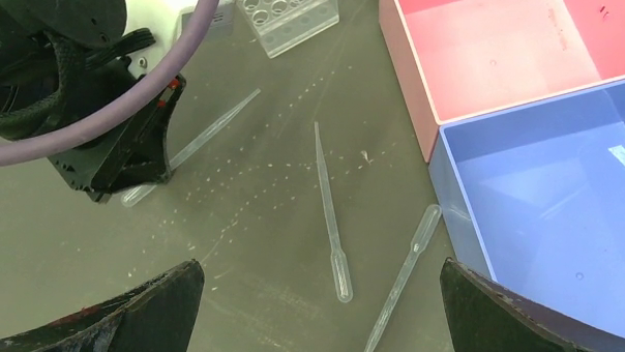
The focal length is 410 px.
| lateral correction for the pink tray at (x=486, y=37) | Right. |
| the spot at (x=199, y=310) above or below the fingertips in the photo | Below. |
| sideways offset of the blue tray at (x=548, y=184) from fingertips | 174 mm right. |
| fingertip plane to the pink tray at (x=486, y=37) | 266 mm. |
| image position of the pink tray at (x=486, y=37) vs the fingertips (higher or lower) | Higher. |
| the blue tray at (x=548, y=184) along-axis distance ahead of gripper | 140 mm. |
